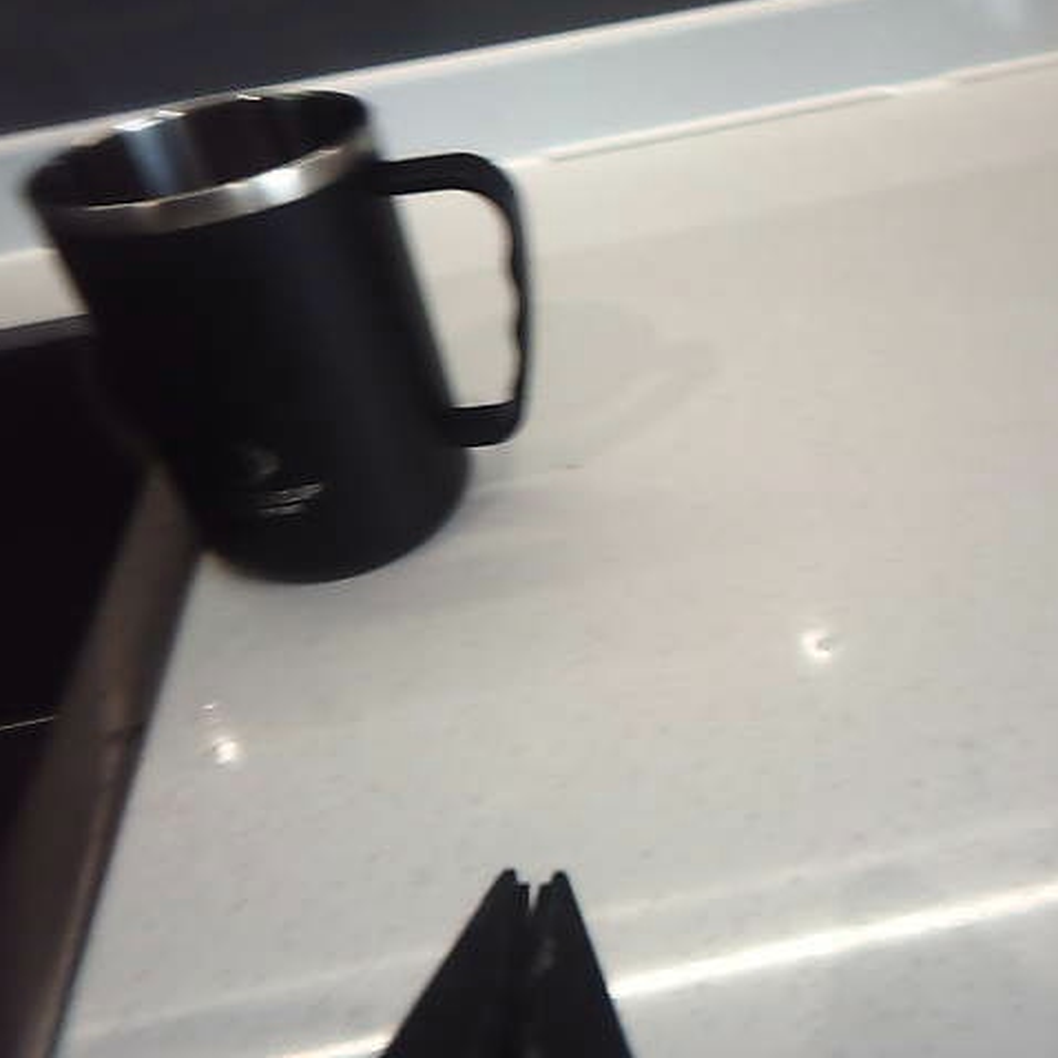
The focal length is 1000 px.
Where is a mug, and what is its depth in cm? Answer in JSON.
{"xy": [224, 229], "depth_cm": 21.8}
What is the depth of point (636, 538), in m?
0.28
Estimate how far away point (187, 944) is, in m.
0.20
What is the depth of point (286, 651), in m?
0.26
